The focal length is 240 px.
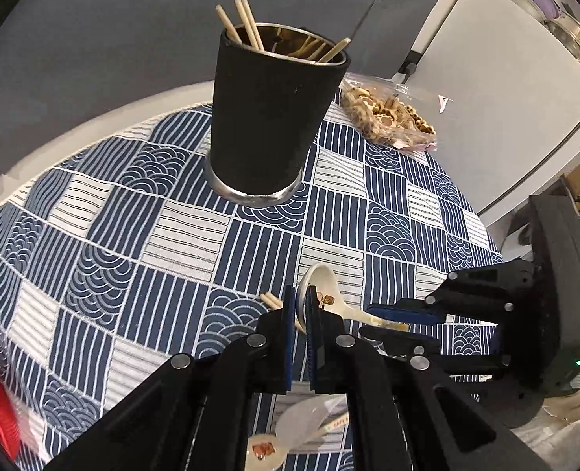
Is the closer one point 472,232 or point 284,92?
point 284,92

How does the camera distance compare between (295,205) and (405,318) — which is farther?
(295,205)

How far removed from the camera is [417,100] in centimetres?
59.5

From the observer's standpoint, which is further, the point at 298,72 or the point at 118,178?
the point at 118,178

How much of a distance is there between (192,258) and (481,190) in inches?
29.55

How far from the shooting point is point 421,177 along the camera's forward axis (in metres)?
0.37

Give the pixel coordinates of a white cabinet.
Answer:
(495,96)

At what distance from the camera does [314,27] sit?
31.3cm

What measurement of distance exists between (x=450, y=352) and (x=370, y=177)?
26.7 cm

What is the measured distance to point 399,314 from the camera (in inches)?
6.14

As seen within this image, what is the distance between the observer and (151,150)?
254mm

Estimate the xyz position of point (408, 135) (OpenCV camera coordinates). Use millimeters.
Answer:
(199, -169, 352)

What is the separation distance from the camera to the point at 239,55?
0.13 m

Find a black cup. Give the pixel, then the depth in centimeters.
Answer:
[271,115], 16.4 centimeters

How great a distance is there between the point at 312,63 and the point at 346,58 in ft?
0.17

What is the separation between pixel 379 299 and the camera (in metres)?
0.24

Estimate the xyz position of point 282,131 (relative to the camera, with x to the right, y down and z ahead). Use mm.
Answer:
(-6, -82, 179)

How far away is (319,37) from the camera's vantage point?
169 mm

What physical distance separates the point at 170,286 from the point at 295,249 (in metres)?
0.13
